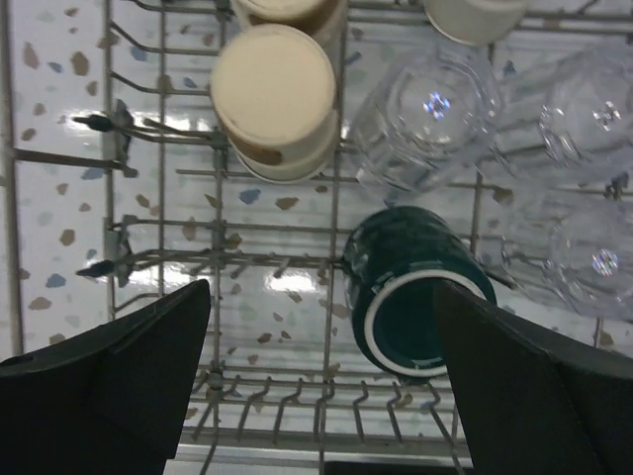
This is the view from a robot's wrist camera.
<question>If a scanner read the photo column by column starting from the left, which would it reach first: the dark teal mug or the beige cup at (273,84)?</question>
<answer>The beige cup.</answer>
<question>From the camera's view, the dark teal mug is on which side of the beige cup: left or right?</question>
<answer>Right.</answer>
